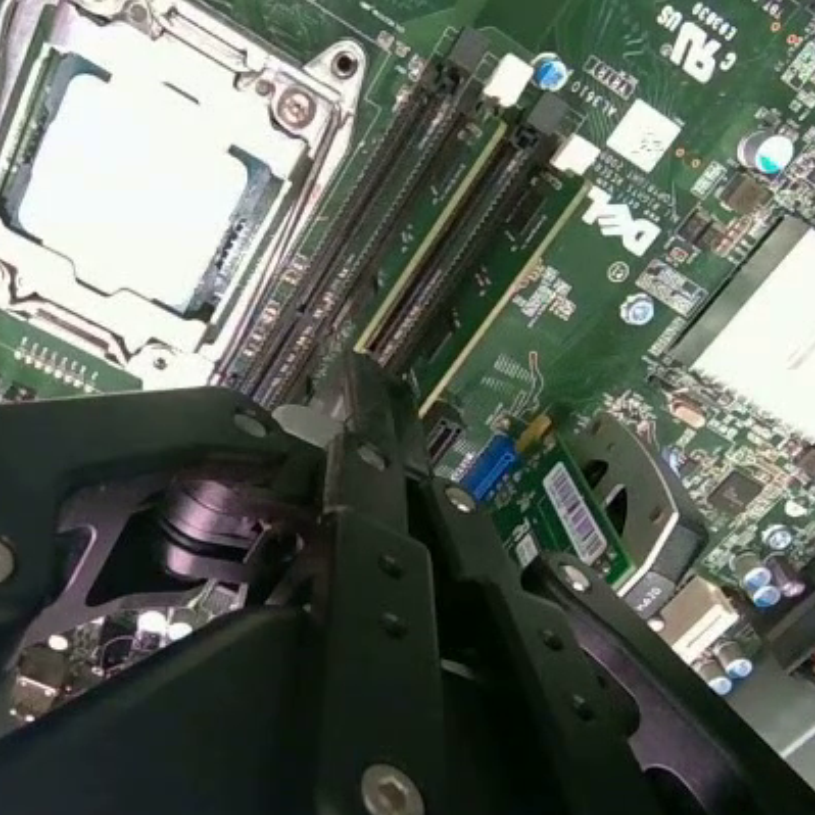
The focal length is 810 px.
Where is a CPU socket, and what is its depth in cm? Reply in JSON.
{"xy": [141, 176], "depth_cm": 18.1}
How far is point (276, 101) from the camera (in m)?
0.175
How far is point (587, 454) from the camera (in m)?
0.189
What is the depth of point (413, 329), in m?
0.204
